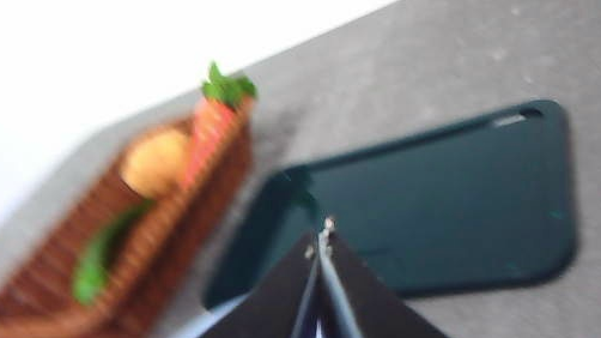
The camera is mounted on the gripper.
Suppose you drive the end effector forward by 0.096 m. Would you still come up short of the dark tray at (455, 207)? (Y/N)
Y

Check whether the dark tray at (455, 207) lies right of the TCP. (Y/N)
Y

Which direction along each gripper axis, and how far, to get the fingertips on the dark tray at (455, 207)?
right by 0.089 m, down by 0.095 m and forward by 0.196 m

